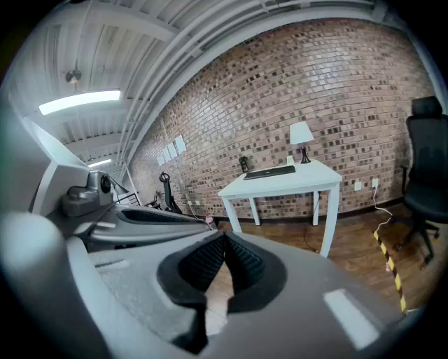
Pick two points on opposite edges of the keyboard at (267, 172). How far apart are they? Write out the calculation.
Actual size ≈ 43.2 cm
Edges: (245, 176), (295, 168)
Size in the image = sqrt((295 - 245)^2 + (176 - 168)^2) = 51 px
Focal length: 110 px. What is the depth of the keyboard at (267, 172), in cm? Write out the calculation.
Distance = focal length * actual size / size in the image = 110 * 43.2 / 51 = 93.2 cm
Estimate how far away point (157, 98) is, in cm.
163.2
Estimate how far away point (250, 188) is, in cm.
71.2
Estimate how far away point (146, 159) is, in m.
2.706
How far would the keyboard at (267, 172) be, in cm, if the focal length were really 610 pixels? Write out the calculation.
Distance = focal length * actual size / size in the image = 610 * 43.2 / 51 = 516.7 cm
